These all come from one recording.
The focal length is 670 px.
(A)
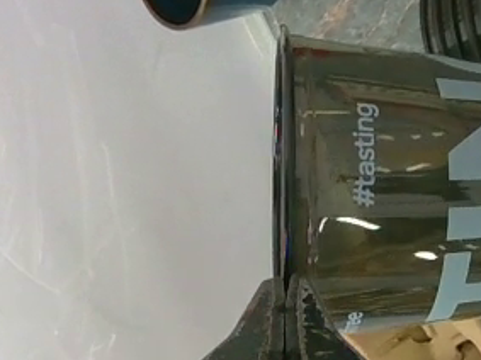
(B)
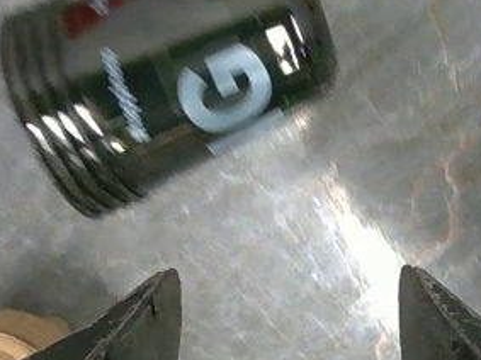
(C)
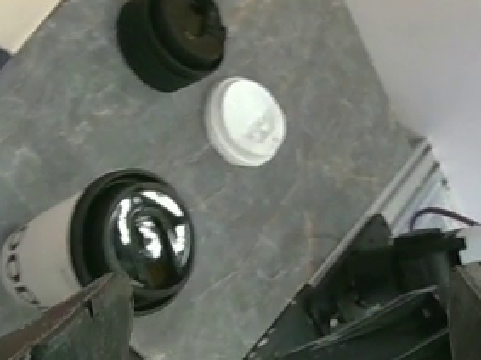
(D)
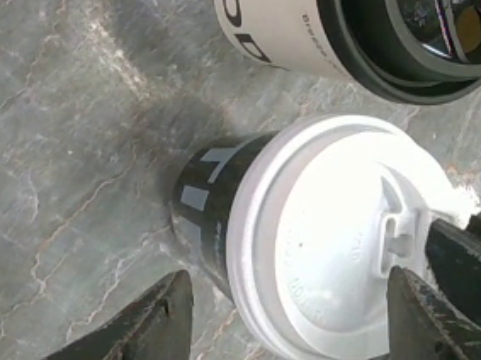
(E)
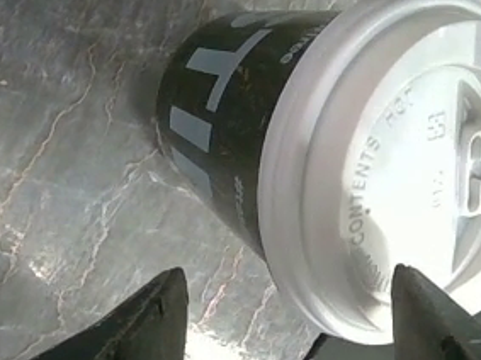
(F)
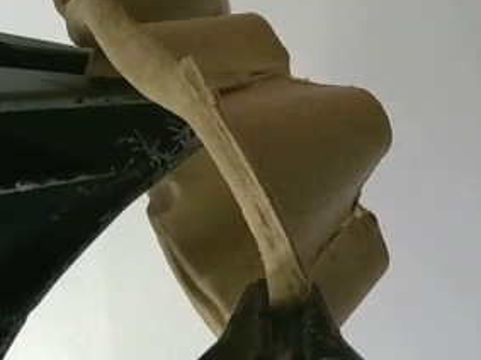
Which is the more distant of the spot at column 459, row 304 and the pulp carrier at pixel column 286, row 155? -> the spot at column 459, row 304
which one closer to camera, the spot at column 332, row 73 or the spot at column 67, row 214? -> the spot at column 67, row 214
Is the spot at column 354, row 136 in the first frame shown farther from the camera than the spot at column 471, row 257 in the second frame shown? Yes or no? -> no
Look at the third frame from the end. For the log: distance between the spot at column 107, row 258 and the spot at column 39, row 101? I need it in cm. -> 7.3cm
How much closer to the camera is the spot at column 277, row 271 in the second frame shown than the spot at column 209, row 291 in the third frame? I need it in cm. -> 27.5cm
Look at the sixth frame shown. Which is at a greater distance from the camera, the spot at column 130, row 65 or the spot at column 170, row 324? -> the spot at column 170, row 324
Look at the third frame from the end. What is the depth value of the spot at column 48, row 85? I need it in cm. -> 27.5cm
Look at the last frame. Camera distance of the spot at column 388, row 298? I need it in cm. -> 75.9cm
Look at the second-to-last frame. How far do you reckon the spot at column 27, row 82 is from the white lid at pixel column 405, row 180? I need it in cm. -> 11.9cm
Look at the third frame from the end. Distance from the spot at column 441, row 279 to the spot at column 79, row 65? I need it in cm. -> 16.6cm
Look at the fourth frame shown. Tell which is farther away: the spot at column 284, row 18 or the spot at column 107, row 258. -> the spot at column 107, row 258
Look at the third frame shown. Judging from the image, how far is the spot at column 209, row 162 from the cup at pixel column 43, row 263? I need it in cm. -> 24.9cm
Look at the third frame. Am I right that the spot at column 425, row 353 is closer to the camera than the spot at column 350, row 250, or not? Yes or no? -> yes
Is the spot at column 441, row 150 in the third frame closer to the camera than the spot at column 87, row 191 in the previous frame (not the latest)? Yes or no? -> no
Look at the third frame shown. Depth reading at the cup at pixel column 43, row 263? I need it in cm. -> 41.2cm
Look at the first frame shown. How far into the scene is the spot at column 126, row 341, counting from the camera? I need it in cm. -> 40.0cm
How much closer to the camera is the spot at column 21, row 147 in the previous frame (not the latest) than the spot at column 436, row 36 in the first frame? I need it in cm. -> 3.6cm
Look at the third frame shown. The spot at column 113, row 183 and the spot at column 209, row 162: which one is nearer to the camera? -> the spot at column 113, row 183
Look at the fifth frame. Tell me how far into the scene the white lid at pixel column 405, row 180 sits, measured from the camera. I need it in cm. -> 15.0cm
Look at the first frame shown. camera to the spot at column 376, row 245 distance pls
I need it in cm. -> 14.2cm
